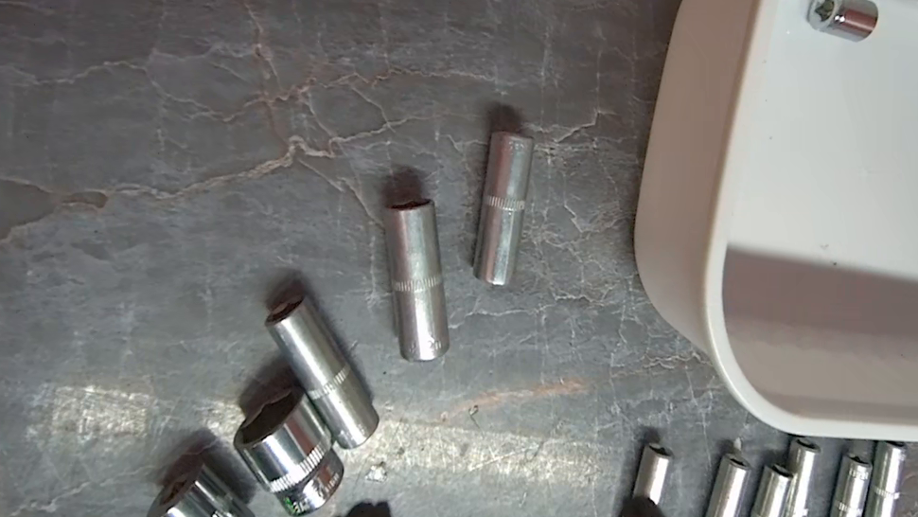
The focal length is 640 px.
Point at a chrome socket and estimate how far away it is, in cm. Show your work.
Pixel: (322, 365)
Edges: (281, 303), (366, 439)
Size in pixels = √((366 − 281)² + (439 − 303)²) = 160 px
Real size ≈ 5.1 cm
Distance = focal length × real size / size in pixels = 640 × 5.1 / 160 = 20.4 cm
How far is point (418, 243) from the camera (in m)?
0.204
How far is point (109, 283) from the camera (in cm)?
19.0
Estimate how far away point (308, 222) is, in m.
0.207
